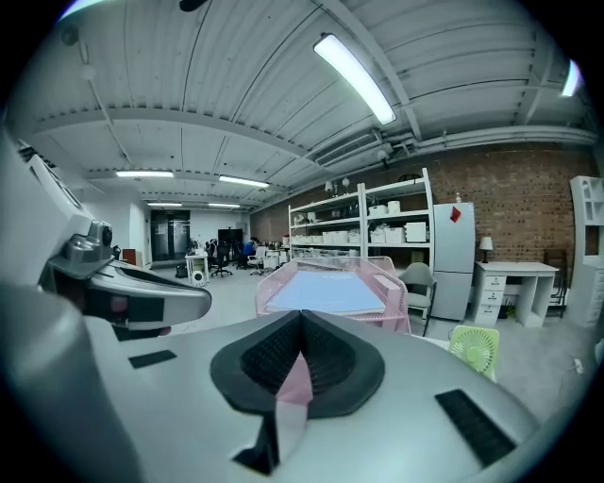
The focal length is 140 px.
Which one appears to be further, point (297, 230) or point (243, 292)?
point (297, 230)

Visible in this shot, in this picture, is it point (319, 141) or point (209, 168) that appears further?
point (209, 168)

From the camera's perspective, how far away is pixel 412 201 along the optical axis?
78.36 inches

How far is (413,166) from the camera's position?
192.8 centimetres

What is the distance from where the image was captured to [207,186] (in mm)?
3896

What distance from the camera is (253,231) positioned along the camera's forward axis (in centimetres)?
693.4

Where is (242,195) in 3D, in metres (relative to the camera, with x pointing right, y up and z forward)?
(-2.326, 1.826, 5.301)

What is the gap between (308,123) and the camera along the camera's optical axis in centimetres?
180.8

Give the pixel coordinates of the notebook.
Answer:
[330,293]

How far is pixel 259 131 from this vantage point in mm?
1911

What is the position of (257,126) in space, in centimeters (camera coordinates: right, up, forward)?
(-67.4, 179.0, 181.7)

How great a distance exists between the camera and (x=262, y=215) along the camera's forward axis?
624.5cm

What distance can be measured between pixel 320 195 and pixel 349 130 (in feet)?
6.575

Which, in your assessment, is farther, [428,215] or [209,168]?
[209,168]

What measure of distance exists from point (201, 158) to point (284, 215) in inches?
124.03

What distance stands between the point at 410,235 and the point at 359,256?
33.81 inches

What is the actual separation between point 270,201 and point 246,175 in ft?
6.592

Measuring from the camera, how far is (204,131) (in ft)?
5.519

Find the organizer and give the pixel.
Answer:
(396,305)
